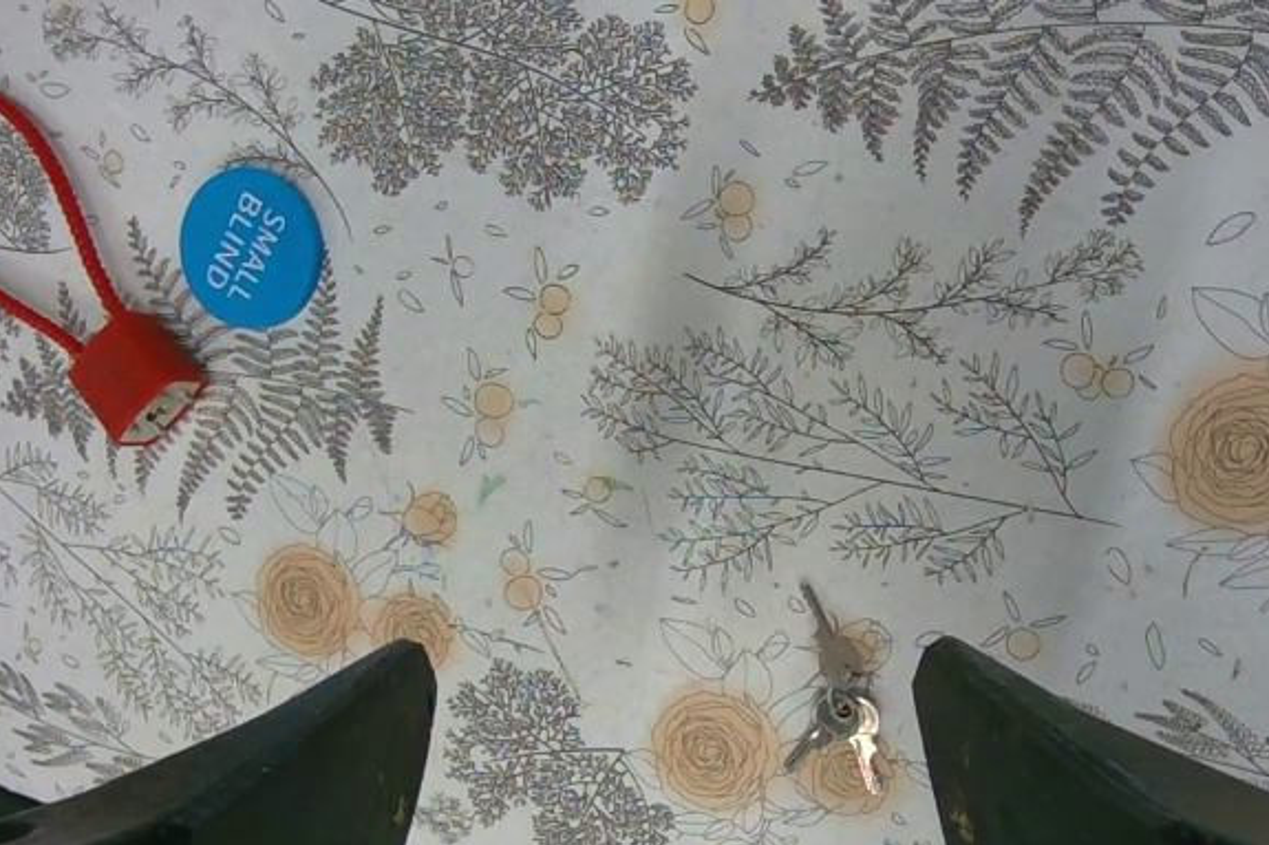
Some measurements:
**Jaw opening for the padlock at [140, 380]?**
around 3.6 cm

